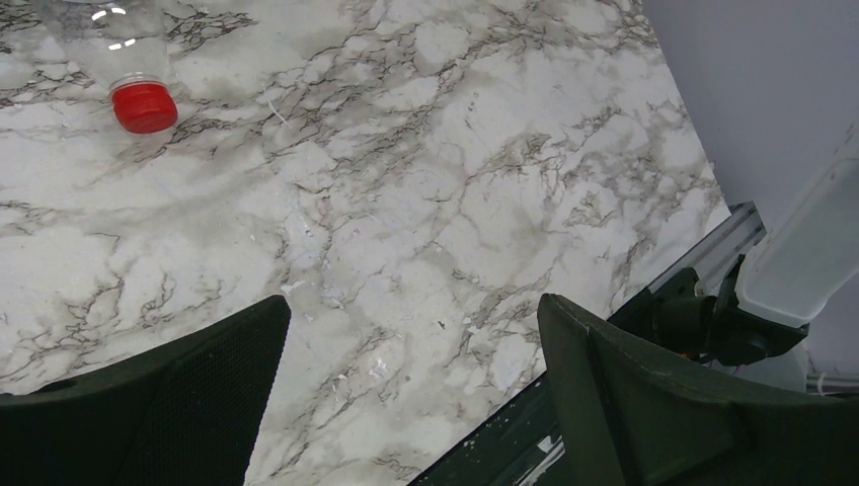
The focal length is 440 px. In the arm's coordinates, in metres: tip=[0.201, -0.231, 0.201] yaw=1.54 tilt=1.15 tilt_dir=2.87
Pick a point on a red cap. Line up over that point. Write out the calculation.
Red cap: at (144, 106)
Spot straight below the gripper: (291, 325)
Gap right in the image ≈ -0.102 m
Gap up in the image ≈ 0.122 m
Image right, in the arm's axes = (cos(yaw), sin(yaw)) = (cos(1.54), sin(1.54)) = (0.031, 1.000)
Image up, in the arm's axes = (-sin(yaw), cos(yaw)) = (-1.000, 0.031)
Move = gap right * image right + gap up * image up = -0.102 * (0.031, 1.000) + 0.122 * (-1.000, 0.031) = (-0.125, -0.098) m
New position = tip + move = (0.201, -0.231) + (-0.125, -0.098) = (0.076, -0.329) m
Length of the move = sqrt((-0.125)^2 + (-0.098)^2) = 0.159 m
Lined up already (within 0.02 m)? 0.159 >= 0.02, so no
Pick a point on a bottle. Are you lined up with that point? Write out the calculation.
Bottle: at (108, 32)
Spot straight below the gripper: (291, 325)
Gap right in the image ≈ -0.133 m
Gap up in the image ≈ 0.190 m
Image right, in the arm's axes = (cos(yaw), sin(yaw)) = (cos(1.54), sin(1.54)) = (0.031, 1.000)
Image up, in the arm's axes = (-sin(yaw), cos(yaw)) = (-1.000, 0.031)
Move = gap right * image right + gap up * image up = -0.133 * (0.031, 1.000) + 0.190 * (-1.000, 0.031) = (-0.194, -0.127) m
New position = tip + move = (0.201, -0.231) + (-0.194, -0.127) = (0.007, -0.358) m
Length of the move = sqrt((-0.194)^2 + (-0.127)^2) = 0.232 m
Lined up (within 0.02 m)? 0.232 >= 0.02, so no
